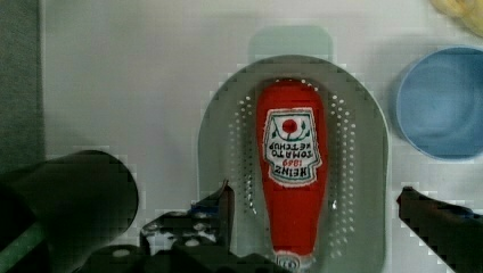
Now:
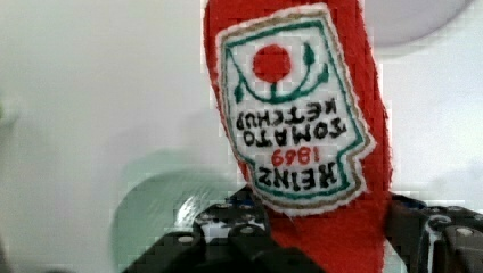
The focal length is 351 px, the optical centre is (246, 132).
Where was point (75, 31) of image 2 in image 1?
out of view
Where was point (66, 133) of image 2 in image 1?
out of view
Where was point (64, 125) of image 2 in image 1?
out of view
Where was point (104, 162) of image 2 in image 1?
out of view
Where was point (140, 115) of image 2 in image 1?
out of view
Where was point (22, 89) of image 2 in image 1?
out of view
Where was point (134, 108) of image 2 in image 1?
out of view
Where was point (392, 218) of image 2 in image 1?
on the gripper
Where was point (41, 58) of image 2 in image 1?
out of view
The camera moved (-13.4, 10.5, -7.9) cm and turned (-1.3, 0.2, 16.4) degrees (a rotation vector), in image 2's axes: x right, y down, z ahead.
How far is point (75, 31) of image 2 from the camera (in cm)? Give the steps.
In image 1: out of view, so can't triangulate
Depth by eye ~ 40.7 cm
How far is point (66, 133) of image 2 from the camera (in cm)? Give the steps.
In image 1: out of view, so can't triangulate
Depth by eye ~ 40.0 cm
